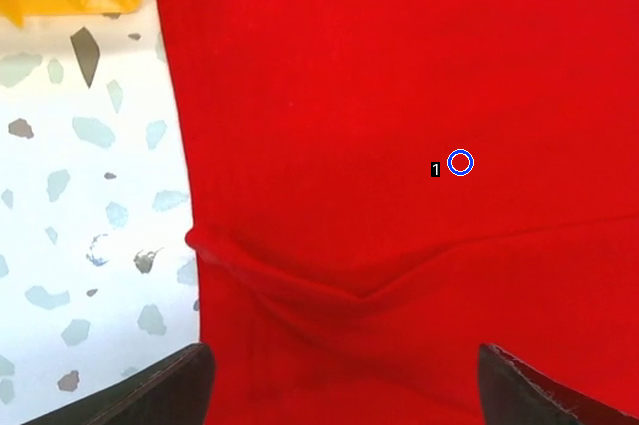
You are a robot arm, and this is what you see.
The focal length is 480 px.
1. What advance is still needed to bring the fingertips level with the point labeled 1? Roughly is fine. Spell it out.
twelve centimetres
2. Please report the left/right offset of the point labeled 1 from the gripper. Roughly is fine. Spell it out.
right: five centimetres
